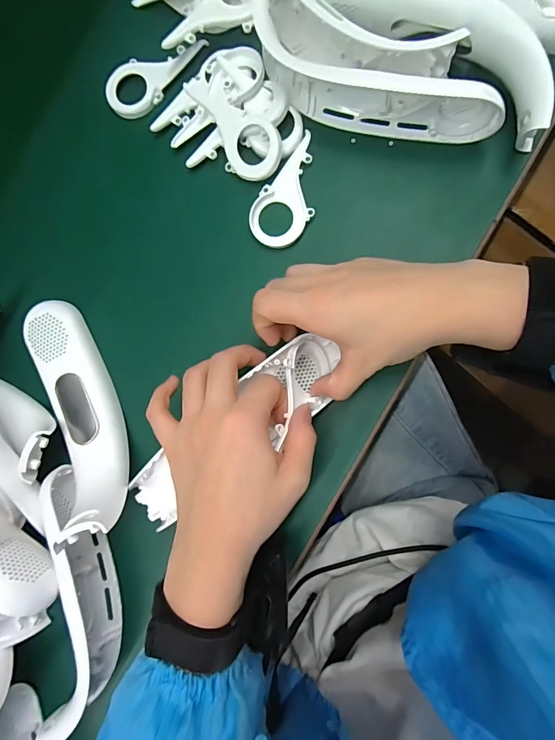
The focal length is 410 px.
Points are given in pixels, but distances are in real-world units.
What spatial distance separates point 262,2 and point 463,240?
229 millimetres

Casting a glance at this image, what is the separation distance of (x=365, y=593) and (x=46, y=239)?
43.1cm

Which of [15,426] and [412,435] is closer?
[15,426]

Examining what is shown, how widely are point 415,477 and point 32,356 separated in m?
0.403

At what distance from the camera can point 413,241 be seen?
319mm

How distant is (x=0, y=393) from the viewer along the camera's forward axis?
350 mm

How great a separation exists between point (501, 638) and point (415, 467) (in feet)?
0.867

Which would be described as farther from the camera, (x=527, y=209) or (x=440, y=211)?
(x=527, y=209)

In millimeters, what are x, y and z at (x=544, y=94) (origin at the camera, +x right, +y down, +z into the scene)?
(172, -177, 266)

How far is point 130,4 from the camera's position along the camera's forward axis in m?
0.361

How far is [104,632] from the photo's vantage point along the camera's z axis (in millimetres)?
329

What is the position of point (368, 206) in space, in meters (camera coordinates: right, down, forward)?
(0.072, -0.129, 0.325)

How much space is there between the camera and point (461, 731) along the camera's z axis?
0.182 meters

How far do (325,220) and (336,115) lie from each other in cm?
8.5

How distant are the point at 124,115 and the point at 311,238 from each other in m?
0.200

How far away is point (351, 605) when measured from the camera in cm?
37.8

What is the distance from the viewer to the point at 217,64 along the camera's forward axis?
1.090 feet

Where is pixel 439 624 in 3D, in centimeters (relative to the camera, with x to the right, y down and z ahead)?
(9.7, 15.3, 24.8)

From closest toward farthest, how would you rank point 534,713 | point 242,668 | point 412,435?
point 534,713 < point 242,668 < point 412,435

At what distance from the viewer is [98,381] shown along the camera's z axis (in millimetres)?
338

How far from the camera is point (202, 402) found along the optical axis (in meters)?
0.263

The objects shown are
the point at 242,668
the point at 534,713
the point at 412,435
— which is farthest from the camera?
the point at 412,435
